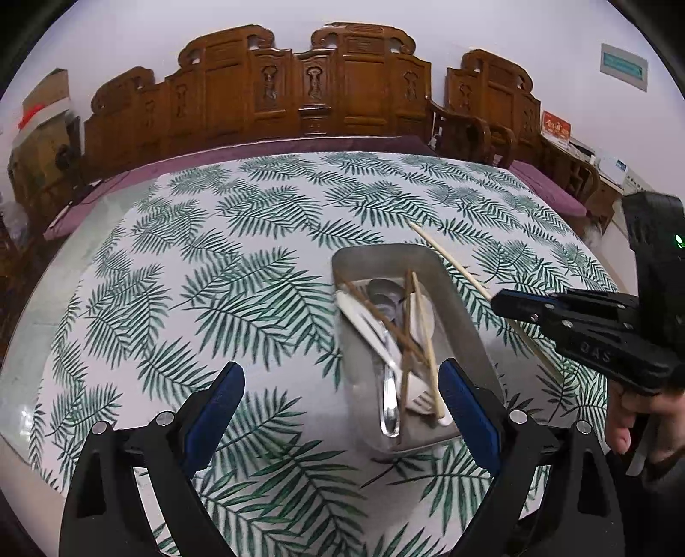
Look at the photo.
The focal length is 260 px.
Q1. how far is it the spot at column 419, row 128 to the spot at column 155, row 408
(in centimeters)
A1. Around 147.1 cm

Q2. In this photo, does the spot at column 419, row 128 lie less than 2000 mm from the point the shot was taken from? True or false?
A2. True

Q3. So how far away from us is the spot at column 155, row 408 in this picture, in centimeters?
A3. Around 19.8 cm

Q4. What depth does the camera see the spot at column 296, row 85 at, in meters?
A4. Around 0.978 m

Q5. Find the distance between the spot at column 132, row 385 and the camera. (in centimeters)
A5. Around 21.0 cm

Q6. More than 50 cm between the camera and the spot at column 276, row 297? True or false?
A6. False

